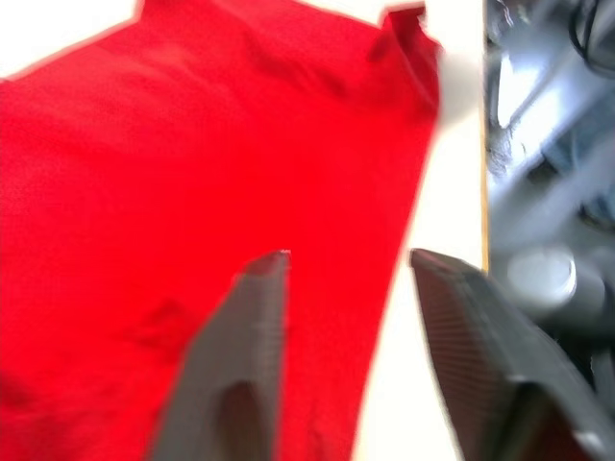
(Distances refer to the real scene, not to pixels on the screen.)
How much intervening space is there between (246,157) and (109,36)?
0.527ft

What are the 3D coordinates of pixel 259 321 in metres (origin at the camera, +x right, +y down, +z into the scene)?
(-0.008, 0.016, 0.066)

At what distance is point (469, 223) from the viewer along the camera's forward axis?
8.82 inches

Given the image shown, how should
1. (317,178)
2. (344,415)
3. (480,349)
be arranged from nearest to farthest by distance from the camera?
(480,349) → (344,415) → (317,178)

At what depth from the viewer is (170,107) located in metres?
0.23

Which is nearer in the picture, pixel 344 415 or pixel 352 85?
pixel 344 415

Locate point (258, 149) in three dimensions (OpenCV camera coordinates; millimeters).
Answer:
(-29, -47, 222)

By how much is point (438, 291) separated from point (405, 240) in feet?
0.44

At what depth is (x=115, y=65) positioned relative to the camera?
0.835 ft

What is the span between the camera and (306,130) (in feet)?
0.80

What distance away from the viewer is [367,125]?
256 millimetres

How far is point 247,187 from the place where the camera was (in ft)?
0.68

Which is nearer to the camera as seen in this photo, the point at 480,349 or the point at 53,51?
the point at 480,349

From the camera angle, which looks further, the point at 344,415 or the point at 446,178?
the point at 446,178

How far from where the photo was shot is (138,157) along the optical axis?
0.696ft

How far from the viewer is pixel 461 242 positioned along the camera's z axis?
0.21 metres

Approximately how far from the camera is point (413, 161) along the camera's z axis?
0.24 metres

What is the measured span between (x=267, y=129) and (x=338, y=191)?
6.1cm

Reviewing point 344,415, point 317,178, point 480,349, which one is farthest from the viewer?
point 317,178

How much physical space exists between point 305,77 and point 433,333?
23.3 centimetres

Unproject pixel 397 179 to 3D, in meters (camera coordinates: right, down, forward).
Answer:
(0.055, -0.031, 0.233)

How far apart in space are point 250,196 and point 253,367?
0.500ft

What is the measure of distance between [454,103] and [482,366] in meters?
0.27
